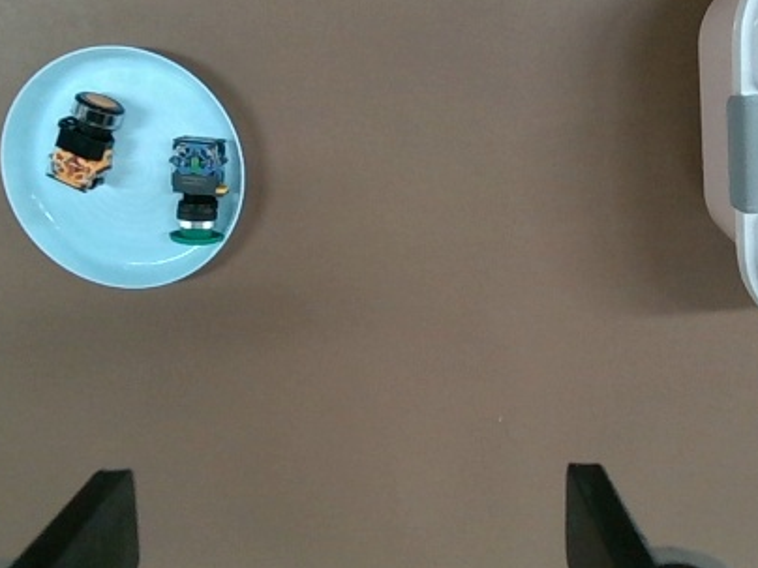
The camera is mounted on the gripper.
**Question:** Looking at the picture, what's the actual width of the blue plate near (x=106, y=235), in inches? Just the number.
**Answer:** 7.2

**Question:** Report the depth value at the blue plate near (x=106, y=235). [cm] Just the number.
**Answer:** 57.0

